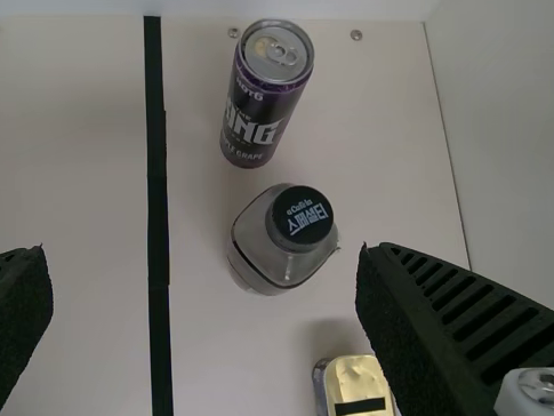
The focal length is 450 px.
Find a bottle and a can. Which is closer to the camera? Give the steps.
Bottle: pixel (284, 236), depth ≈ 26.8 cm
Can: pixel (274, 52), depth ≈ 31.5 cm
Depths: 26.8 < 31.5
Answer: bottle
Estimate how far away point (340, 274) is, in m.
0.436
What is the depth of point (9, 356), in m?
0.086
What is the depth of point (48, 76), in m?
0.456
